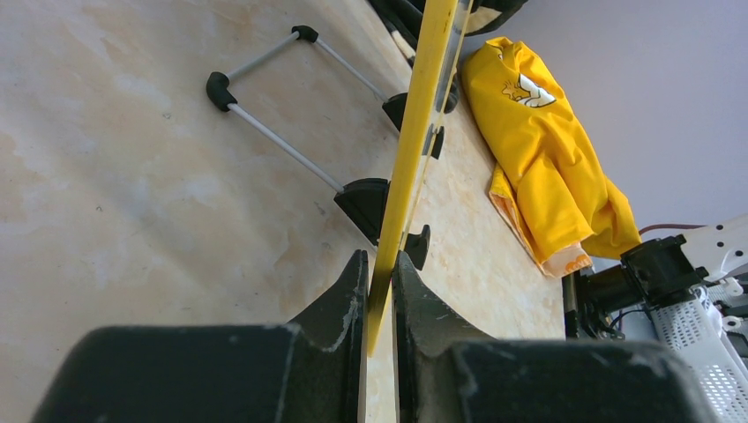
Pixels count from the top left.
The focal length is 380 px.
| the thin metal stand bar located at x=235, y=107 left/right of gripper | Left |
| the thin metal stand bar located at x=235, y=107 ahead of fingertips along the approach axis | 4.3 in |
